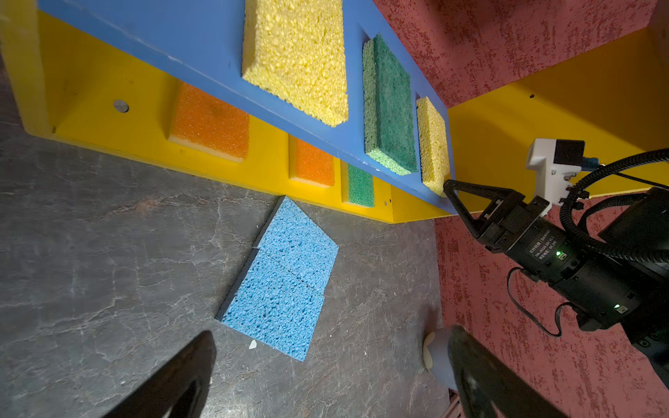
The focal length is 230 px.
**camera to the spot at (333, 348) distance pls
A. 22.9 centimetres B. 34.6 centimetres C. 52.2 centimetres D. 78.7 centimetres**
B. 34.6 centimetres

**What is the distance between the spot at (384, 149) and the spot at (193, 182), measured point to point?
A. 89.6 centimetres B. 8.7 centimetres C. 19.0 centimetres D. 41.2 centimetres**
C. 19.0 centimetres

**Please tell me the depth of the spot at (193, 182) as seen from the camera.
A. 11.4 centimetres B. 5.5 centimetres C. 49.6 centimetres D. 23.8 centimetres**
D. 23.8 centimetres

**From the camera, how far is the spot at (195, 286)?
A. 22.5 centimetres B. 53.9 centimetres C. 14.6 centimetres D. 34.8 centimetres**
A. 22.5 centimetres

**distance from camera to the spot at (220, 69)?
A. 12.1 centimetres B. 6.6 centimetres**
A. 12.1 centimetres

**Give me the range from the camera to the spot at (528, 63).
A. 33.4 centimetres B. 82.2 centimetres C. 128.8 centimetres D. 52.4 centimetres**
D. 52.4 centimetres

